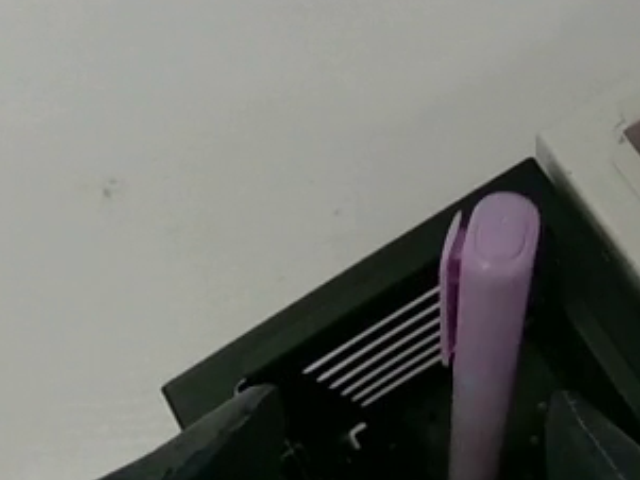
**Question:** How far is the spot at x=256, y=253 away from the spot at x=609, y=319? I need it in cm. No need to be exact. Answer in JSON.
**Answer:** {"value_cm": 19}

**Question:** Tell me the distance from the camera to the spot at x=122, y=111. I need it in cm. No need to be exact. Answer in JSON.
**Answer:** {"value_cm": 40}

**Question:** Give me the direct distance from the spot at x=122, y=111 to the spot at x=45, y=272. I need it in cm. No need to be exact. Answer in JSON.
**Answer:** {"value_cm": 8}

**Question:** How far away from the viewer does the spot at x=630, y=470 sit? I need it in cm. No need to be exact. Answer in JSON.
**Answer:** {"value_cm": 10}

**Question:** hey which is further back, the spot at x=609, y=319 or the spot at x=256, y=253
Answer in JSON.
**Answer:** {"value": "spot at x=256, y=253"}

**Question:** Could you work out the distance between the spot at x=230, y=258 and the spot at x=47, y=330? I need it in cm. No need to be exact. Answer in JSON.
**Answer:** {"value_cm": 8}

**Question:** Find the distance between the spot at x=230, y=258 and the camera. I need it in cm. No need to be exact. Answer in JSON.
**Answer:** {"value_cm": 36}

